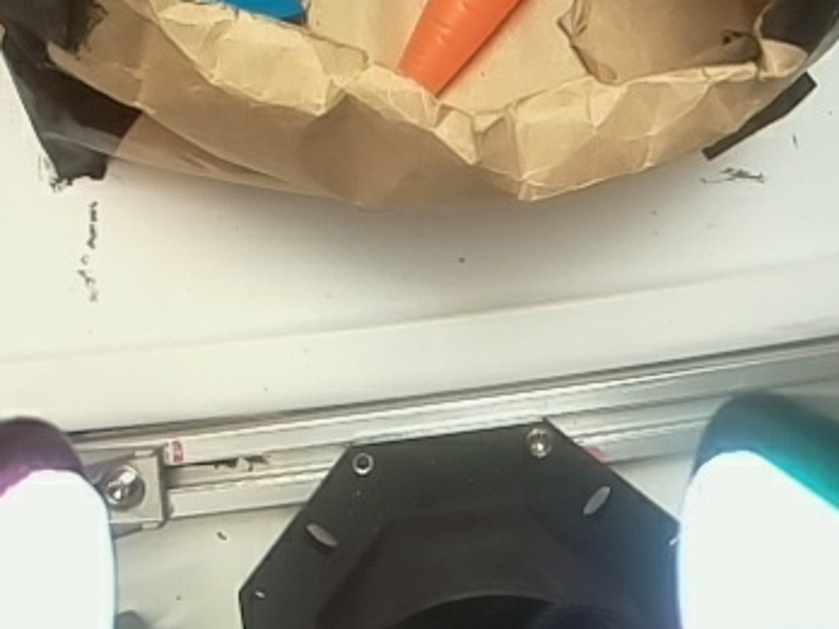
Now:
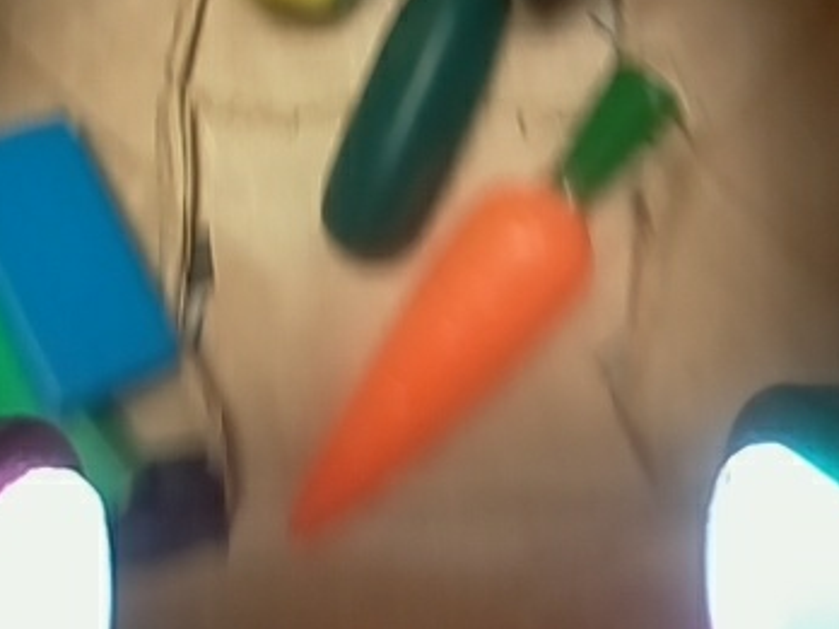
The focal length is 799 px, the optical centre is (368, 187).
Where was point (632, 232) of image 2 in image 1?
out of view
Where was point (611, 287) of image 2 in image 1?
out of view
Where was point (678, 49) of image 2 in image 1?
out of view
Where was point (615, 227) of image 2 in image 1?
out of view
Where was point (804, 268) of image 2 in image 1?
out of view
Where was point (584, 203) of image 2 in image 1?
out of view
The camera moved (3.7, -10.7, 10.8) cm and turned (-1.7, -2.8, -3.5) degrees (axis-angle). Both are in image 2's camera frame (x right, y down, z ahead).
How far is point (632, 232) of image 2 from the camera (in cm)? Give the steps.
Match in image 1: out of view, so can't triangulate
Estimated depth ~ 18.5 cm
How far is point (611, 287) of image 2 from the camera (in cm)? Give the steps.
Match in image 1: out of view, so can't triangulate
Estimated depth ~ 18.5 cm
